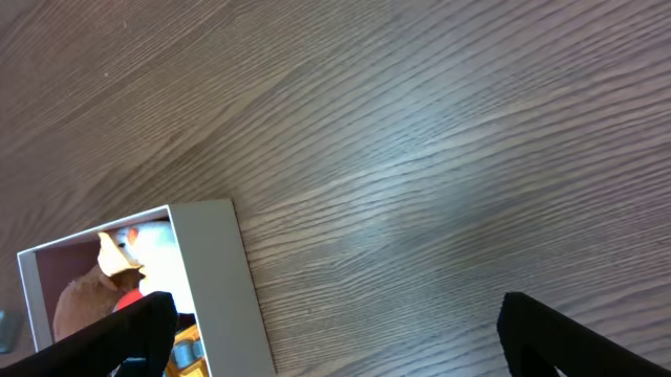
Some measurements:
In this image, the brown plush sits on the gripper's left.
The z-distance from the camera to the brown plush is 32.9 centimetres.
